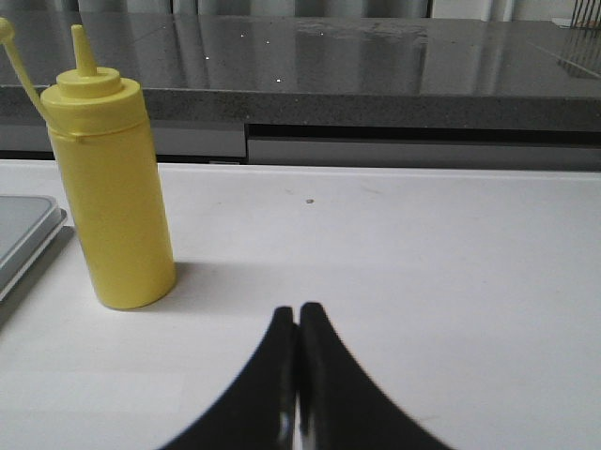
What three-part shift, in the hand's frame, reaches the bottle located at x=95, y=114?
12.5 cm left, 2.9 cm up, 18.1 cm forward

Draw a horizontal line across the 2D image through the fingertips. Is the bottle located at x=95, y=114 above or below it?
above

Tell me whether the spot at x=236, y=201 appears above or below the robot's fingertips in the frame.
above

